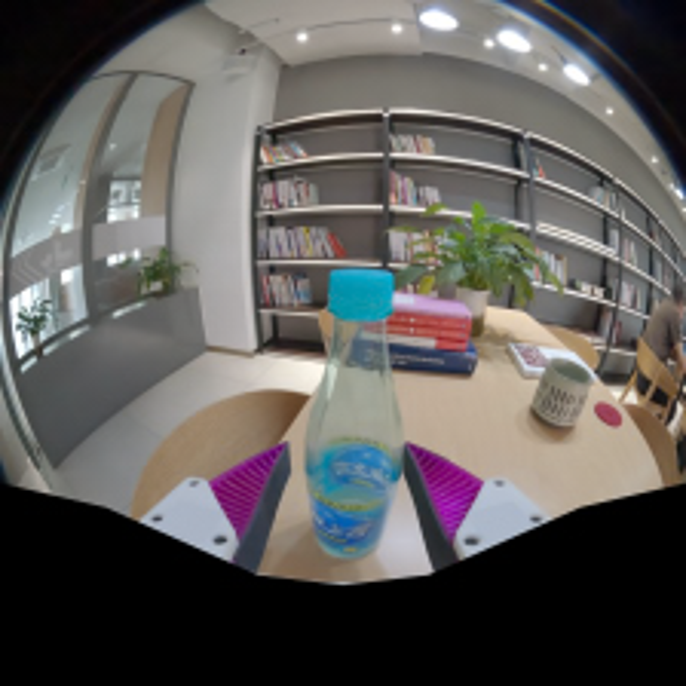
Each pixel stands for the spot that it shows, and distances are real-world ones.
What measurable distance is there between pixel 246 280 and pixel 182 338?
807 millimetres

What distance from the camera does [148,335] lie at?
1.712 metres

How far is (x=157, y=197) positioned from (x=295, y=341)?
2.083 meters

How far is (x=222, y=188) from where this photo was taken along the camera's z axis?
1814mm

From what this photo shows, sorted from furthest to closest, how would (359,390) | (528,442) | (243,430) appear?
(243,430) → (528,442) → (359,390)

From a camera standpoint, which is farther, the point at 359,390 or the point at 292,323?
the point at 292,323

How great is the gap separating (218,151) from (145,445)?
92.14 inches

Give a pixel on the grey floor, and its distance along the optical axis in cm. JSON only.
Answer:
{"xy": [237, 378], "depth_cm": 198.6}

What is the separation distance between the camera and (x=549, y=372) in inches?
12.66

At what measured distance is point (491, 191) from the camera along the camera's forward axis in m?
1.631

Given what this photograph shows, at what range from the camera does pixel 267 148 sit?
177.9 cm

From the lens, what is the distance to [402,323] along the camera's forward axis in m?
0.504

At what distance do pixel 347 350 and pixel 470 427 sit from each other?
0.313 meters

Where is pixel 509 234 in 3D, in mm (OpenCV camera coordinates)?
(491, -320, 634)

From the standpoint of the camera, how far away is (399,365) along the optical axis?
1.705 ft

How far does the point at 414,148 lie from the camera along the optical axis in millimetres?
1546

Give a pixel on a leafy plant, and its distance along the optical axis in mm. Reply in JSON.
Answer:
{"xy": [482, 252], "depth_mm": 563}

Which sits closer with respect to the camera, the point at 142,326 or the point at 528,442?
the point at 528,442

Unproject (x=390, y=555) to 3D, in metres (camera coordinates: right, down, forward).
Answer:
(0.042, 0.192, 0.179)
